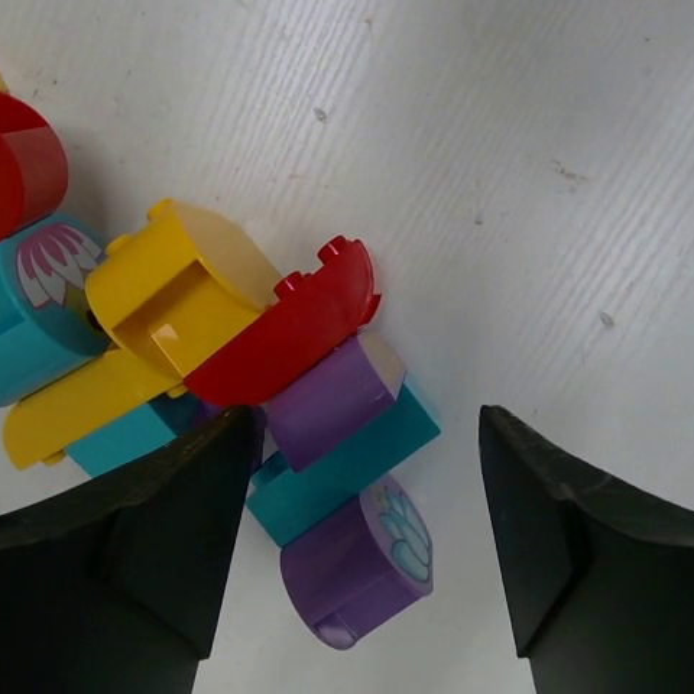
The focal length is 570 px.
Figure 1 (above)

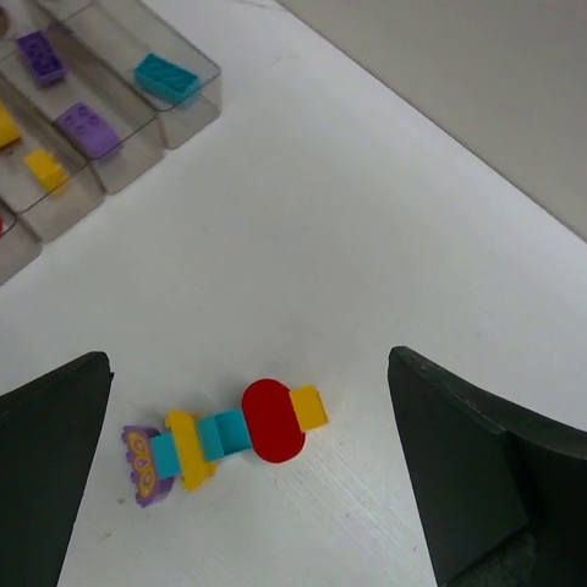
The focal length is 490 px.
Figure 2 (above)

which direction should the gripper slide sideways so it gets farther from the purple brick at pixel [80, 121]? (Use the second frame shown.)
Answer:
right
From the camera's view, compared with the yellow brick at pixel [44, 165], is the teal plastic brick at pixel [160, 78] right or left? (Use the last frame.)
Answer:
right
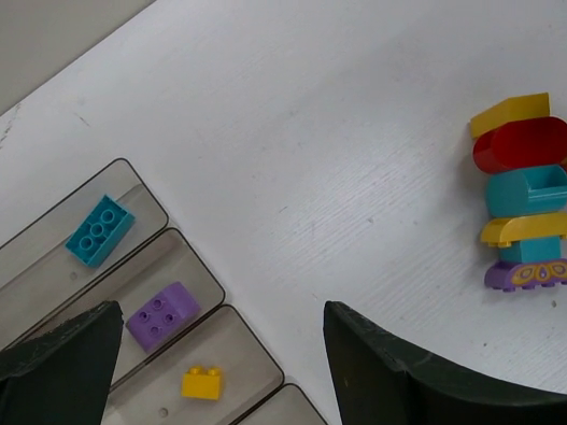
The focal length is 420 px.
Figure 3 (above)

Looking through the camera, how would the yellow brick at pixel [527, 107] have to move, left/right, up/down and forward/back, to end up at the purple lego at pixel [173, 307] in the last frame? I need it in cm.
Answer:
28.6 cm to the left; 16.2 cm down; 2.3 cm forward
